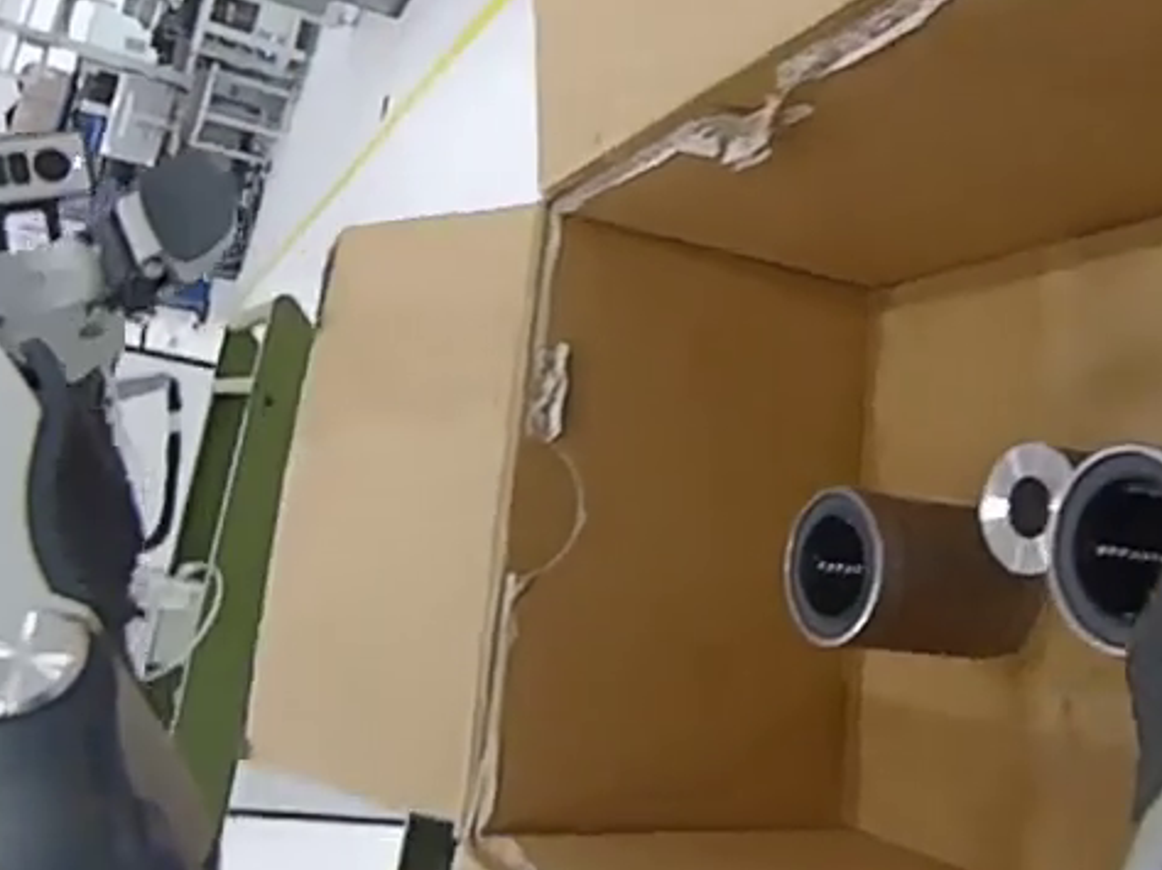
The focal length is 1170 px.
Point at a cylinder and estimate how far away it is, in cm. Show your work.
Pixel: (881, 574)
Opposite edges: (907, 651), (917, 502)
Size in the image = sqrt((917 - 907)**2 + (651 - 502)**2) = 149 px
Real size ~ 4.7 cm
Depth = focal length * real size / size in the image = 1170 * 4.7 / 149 = 36.9 cm
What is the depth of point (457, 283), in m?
0.46
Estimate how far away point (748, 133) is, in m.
0.34
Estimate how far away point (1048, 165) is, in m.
0.35
